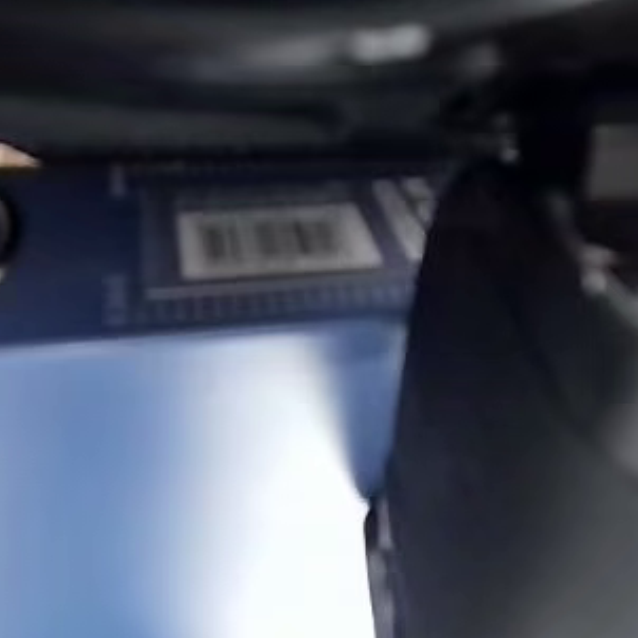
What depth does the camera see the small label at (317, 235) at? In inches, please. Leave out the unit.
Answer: 2.4
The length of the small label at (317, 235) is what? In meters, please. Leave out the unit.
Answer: 0.018
